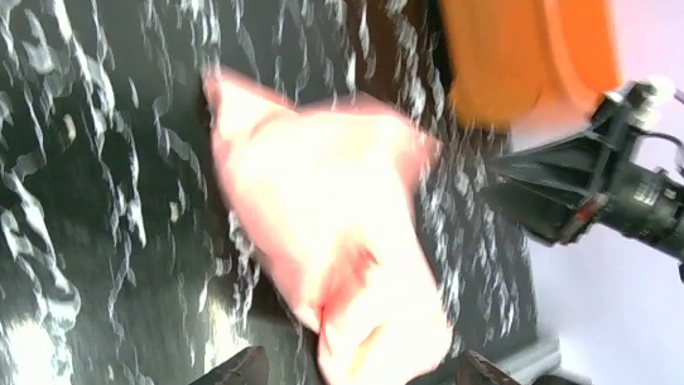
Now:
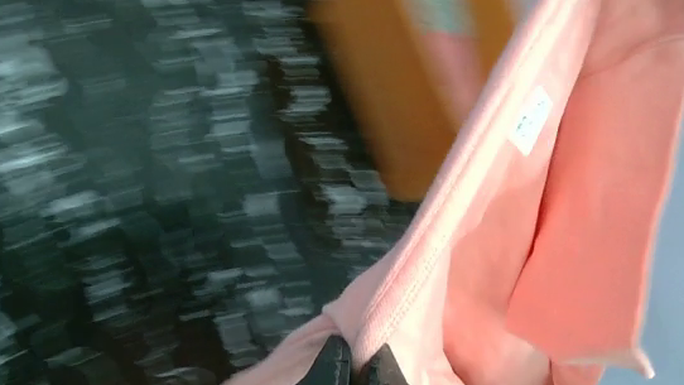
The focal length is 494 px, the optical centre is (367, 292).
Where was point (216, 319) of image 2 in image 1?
hidden
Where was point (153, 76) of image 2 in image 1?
out of view
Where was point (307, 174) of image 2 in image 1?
[389, 60]
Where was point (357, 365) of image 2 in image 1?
moved
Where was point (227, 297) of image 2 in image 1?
hidden
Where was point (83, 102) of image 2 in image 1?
out of view
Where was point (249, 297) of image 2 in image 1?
hidden
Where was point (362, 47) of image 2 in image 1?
out of view
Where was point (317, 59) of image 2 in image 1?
out of view
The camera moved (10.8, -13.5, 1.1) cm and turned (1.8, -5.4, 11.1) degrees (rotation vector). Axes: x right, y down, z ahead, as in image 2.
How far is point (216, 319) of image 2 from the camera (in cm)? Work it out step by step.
In image 1: hidden, so can't triangulate
Depth ≈ 49.9 cm
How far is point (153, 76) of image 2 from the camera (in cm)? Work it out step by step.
In image 1: out of view, so can't triangulate
Depth ≈ 52.3 cm
